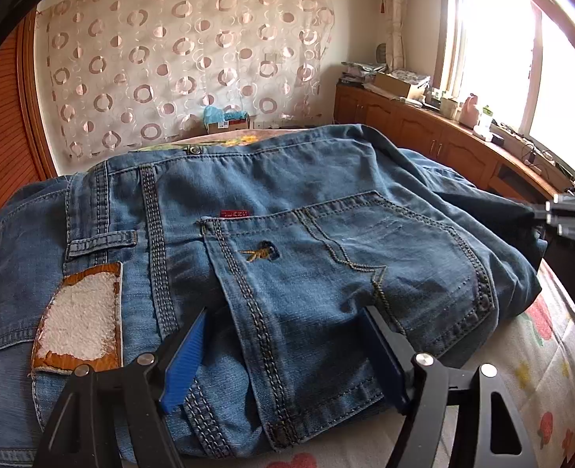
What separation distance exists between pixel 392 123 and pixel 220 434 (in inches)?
68.41

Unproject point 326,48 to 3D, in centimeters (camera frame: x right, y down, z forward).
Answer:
(30.4, -147.3, 151.7)

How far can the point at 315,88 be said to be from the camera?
1.713 meters

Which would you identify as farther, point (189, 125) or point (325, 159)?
point (189, 125)

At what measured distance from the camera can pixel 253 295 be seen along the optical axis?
0.111 meters

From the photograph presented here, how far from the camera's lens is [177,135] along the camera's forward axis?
1569 mm

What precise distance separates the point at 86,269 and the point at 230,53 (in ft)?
5.969

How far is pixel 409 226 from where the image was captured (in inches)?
6.09

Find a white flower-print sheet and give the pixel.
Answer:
[527, 364]

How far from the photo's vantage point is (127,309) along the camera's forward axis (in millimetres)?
98

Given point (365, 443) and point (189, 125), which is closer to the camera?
point (365, 443)

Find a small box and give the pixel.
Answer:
(229,123)

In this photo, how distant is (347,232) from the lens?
15.3 centimetres

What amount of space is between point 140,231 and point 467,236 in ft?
0.708

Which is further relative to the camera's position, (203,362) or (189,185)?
(189,185)

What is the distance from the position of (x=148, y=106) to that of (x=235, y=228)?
5.779 feet

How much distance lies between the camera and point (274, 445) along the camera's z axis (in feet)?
0.239

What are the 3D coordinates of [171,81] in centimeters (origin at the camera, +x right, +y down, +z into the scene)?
(-78.4, -106.4, 131.4)

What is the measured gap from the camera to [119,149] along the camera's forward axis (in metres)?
1.416
